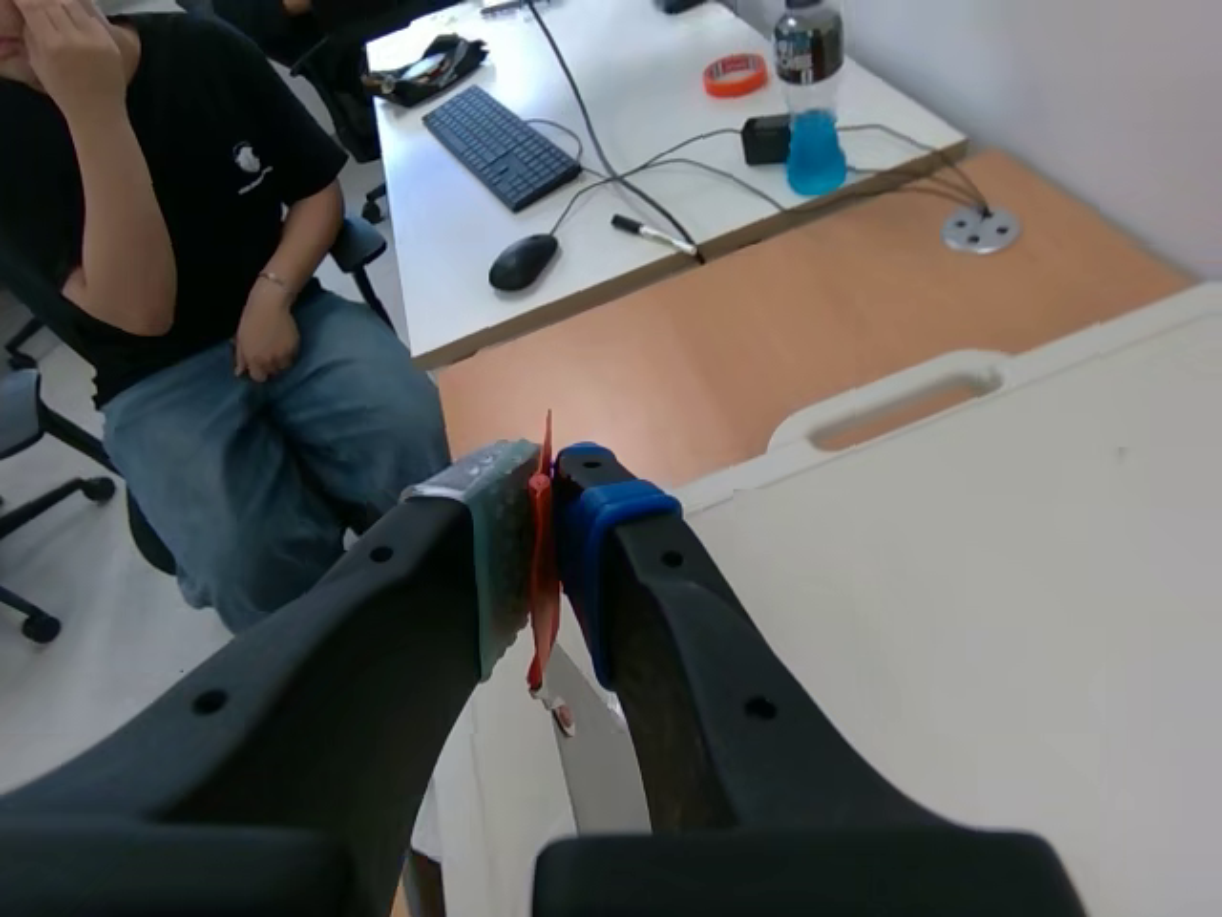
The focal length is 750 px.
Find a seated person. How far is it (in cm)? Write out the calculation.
Pixel: (210, 308)
Opposite edges: (69, 346), (341, 190)
Apparent size = √((341 - 69)² + (346 - 190)²) = 314 px
True size ≈ 44.9 cm
Distance from the camera = focal length × true size / apparent size = 750 × 44.9 / 314 = 107.2 cm
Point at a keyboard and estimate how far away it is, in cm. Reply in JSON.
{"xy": [501, 144], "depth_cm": 109.7}
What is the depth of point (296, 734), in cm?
6.6
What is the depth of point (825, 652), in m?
0.32
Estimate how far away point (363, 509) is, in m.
1.23
